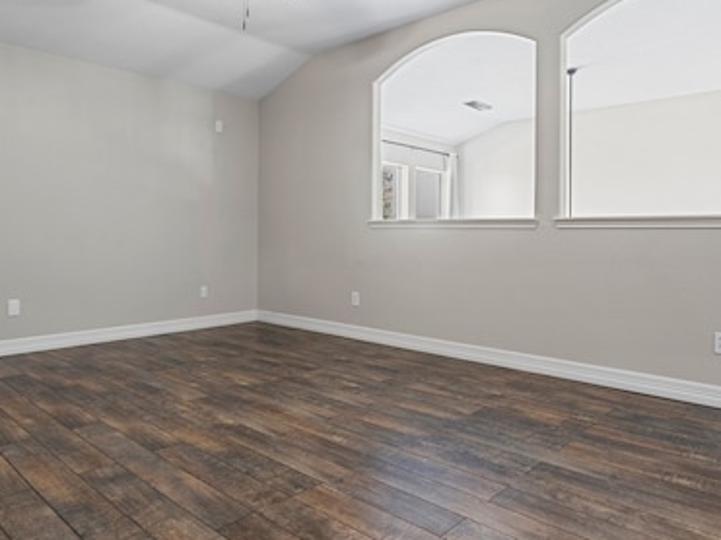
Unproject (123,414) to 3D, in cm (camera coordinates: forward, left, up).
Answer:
(285, 129, -78)

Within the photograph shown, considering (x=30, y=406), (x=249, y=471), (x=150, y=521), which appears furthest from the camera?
(x=30, y=406)

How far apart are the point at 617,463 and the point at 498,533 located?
2.79ft

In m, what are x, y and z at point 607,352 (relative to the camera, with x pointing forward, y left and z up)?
(3.52, -1.60, -0.53)

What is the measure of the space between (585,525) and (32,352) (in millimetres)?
4179

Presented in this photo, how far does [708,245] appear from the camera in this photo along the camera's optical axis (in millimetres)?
3140

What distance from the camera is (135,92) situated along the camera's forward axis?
480 centimetres

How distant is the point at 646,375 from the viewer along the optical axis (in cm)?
337

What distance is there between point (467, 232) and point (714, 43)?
11.1 ft

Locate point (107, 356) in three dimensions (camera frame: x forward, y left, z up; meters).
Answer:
(4.13, 2.01, -0.67)

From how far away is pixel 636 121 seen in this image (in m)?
7.16

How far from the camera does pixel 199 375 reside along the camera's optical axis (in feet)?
12.0

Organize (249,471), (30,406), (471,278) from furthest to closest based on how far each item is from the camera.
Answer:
(471,278) → (30,406) → (249,471)

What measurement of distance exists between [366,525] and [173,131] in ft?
14.5

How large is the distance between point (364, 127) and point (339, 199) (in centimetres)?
74

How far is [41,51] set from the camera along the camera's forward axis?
4184 millimetres

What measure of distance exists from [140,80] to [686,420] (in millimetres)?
5033

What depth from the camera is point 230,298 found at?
5726 millimetres

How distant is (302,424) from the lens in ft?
9.06

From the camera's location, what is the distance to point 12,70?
13.3ft

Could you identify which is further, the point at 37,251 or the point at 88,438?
the point at 37,251

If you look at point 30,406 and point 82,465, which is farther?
point 30,406
